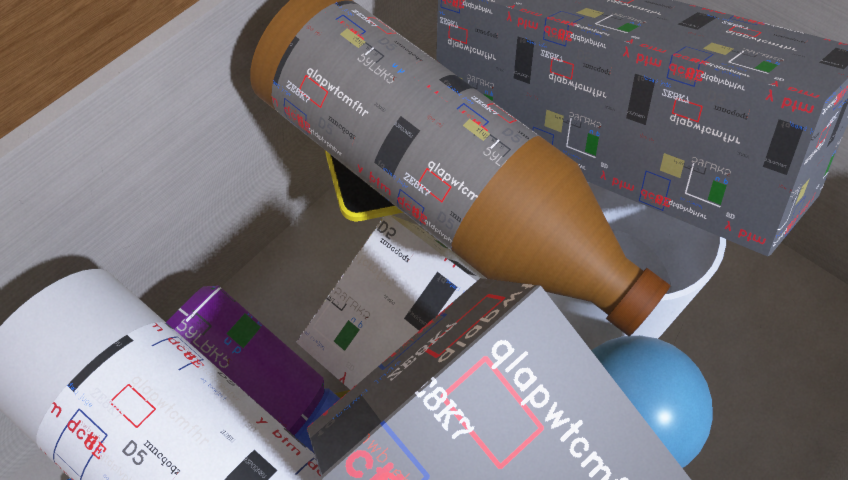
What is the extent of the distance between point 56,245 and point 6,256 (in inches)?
1.01

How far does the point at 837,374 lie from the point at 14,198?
50.3cm

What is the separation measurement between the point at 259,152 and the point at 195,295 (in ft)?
0.339

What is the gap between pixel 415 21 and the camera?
51.8 centimetres

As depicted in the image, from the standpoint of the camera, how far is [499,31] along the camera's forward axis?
37.2 centimetres

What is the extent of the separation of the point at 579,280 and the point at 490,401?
100mm

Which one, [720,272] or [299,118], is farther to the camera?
[720,272]

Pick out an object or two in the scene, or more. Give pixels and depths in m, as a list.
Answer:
- bottle [447, 156]: 0.329 m

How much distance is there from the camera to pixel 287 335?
0.508 m

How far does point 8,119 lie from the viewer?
1.510 meters

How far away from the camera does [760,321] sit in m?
0.518

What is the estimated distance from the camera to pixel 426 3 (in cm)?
51.5

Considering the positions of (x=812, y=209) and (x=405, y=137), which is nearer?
(x=405, y=137)

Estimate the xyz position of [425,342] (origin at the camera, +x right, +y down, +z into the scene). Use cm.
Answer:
(0.1, 4.0, 29.0)

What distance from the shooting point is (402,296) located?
17.05 inches

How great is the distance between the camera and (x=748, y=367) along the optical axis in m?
0.501

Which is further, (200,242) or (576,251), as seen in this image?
(200,242)

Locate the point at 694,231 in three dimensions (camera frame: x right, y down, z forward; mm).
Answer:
(150, -5, 411)
